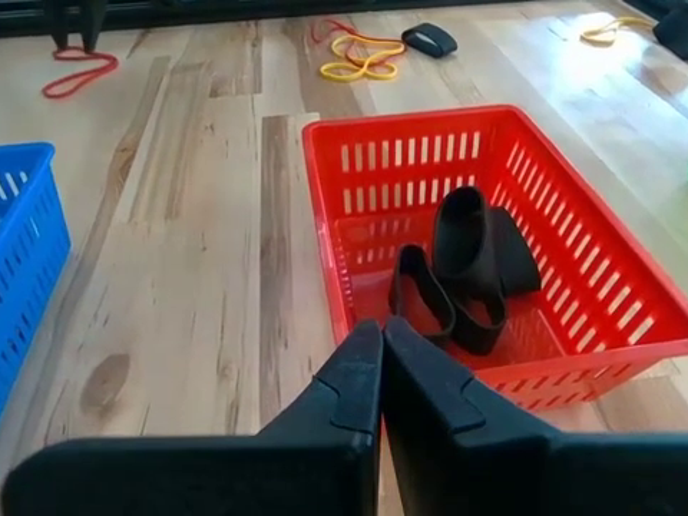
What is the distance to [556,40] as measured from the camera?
447 mm

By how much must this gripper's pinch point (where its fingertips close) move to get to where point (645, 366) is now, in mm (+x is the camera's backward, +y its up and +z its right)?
(-41, -16, 88)

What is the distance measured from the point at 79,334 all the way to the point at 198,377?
2.56 inches

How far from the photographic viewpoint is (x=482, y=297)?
0.195m

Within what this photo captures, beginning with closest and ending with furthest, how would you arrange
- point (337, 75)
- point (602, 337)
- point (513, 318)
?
point (602, 337) < point (513, 318) < point (337, 75)

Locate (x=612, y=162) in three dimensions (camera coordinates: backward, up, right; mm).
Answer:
(-302, 62, 174)

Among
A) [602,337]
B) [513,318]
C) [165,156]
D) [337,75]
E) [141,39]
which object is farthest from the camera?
[141,39]

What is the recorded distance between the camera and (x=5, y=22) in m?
0.482

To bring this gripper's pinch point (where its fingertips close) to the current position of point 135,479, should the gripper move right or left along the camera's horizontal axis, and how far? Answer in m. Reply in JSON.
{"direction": "left", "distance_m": 0.025}

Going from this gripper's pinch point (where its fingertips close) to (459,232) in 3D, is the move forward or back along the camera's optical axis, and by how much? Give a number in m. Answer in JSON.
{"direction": "forward", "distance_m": 0.102}

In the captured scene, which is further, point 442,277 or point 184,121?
point 184,121

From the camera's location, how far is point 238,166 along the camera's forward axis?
12.11 inches

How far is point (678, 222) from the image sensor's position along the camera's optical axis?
26.0 centimetres

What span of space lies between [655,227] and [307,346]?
0.667ft

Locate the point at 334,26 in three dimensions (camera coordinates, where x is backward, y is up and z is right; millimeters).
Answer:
(-489, 244, -10)

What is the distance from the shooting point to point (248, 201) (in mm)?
281

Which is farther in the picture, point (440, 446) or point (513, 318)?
point (513, 318)

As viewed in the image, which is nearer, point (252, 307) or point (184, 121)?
point (252, 307)

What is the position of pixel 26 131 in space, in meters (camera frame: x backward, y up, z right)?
(-0.350, 0.097, -0.242)

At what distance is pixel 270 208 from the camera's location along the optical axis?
10.87 inches

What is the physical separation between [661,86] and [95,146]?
44.2 cm

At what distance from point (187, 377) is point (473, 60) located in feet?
1.208

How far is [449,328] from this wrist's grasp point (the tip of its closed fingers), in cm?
8.7

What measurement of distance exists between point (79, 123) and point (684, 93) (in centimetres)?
47.3

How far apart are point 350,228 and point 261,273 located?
0.178 feet

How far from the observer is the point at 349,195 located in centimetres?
25.3

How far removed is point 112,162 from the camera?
0.315 meters
